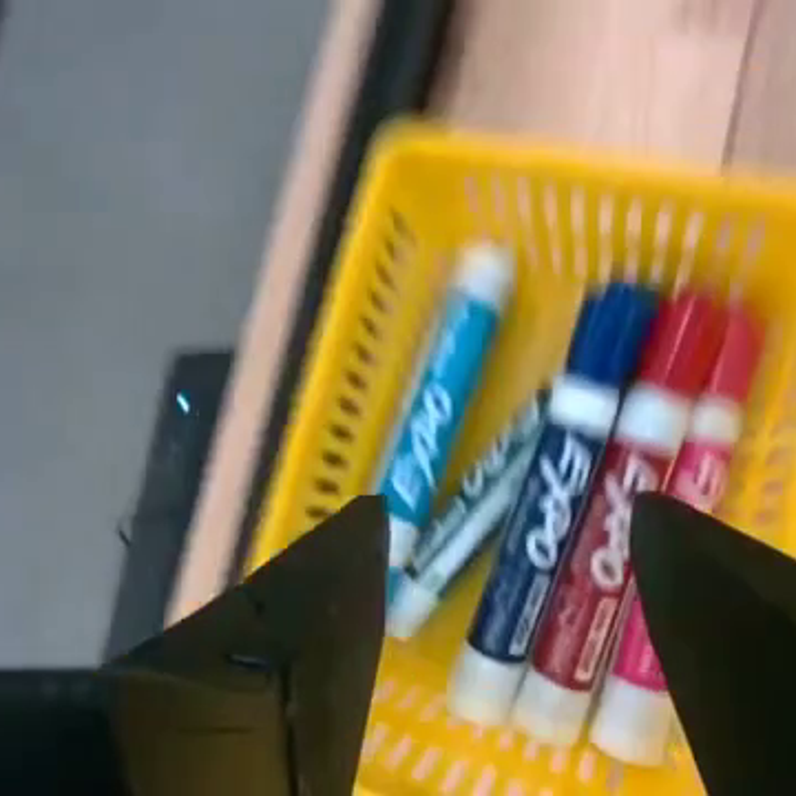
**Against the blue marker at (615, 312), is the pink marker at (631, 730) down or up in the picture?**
Down.

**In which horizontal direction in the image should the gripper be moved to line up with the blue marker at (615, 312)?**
Right.

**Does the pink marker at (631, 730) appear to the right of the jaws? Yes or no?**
Yes.

